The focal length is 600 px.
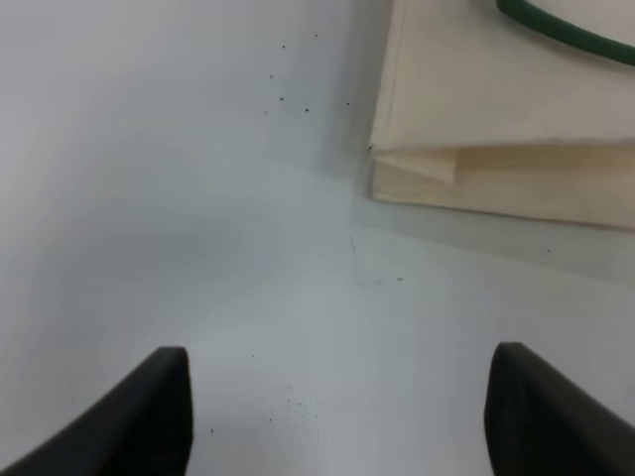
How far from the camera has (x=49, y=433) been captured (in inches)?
13.81

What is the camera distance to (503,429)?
11.8cm

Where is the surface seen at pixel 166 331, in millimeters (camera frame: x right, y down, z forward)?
(-99, 57, 381)

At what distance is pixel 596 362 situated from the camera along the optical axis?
0.372m

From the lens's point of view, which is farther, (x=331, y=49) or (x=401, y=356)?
(x=331, y=49)

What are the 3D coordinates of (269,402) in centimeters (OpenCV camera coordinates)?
(-3.2, 9.5, 35.9)

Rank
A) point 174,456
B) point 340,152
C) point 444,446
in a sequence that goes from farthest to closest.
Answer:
point 340,152
point 444,446
point 174,456

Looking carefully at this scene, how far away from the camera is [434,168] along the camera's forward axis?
15.19 inches

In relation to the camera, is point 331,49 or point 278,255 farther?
point 331,49

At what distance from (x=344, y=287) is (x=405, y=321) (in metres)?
0.045

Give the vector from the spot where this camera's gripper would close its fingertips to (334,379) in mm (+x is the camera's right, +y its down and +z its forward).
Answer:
(4, 53, 242)

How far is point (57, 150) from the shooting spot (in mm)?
455

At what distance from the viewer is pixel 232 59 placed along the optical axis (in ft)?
1.679

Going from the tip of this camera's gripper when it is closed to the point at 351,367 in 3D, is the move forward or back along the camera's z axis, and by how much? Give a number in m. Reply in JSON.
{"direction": "forward", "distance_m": 0.246}

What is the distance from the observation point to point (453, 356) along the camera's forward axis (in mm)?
373

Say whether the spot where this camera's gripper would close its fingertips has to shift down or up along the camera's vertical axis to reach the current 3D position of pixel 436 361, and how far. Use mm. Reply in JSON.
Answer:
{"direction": "down", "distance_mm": 44}

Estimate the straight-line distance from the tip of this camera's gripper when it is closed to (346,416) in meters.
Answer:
0.242

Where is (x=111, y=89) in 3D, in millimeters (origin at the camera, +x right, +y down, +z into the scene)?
(-170, -122, 488)

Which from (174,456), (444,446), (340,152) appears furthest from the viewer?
(340,152)

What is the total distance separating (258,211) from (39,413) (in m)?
0.185

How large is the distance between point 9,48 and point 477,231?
41.4 centimetres

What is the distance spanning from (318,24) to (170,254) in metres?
0.258

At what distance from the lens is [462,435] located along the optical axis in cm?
35.0

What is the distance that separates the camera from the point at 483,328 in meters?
0.383

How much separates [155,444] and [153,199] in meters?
0.347

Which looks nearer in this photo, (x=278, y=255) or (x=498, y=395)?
(x=498, y=395)
